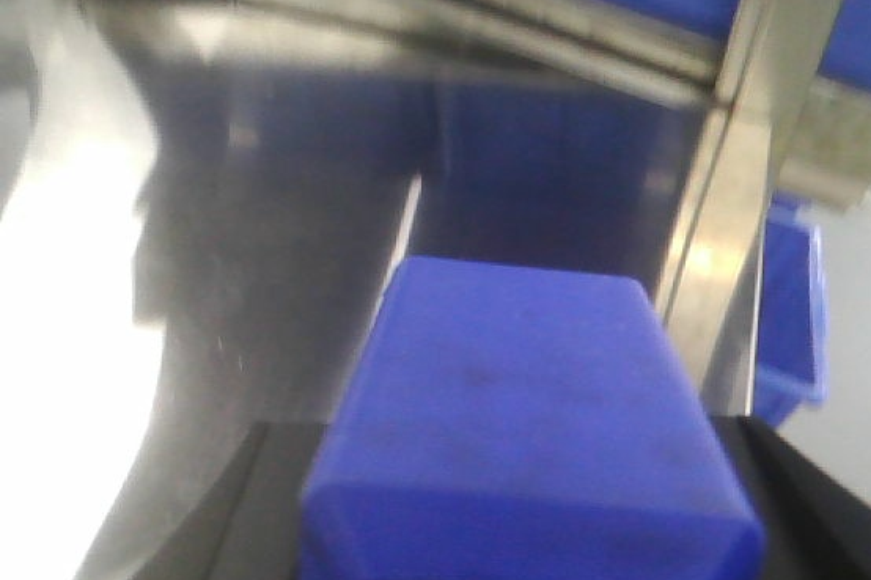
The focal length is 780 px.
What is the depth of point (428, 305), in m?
0.106
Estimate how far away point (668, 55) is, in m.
0.614
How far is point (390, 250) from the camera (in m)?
0.436
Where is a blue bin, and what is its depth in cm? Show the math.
Pixel: (522, 497)
Edge pixels: (316, 460), (727, 460)
Span in the image = 727 − 316 = 411 px
True span ≈ 3.9 cm
Distance from the camera = focal length × true span ÷ span in the image = 780 × 3.9 ÷ 411 = 7.4 cm
